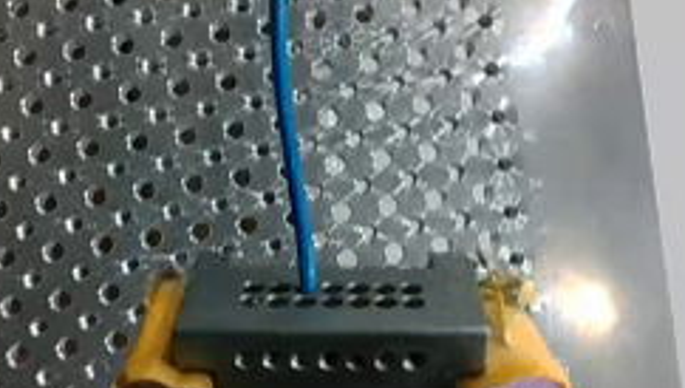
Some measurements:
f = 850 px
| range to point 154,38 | 36.9 centimeters |
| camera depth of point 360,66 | 37.8 centimeters |
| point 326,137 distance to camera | 37.4 centimeters |
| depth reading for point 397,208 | 37.4 centimeters |
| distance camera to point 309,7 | 37.7 centimeters |
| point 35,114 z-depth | 36.4 centimeters |
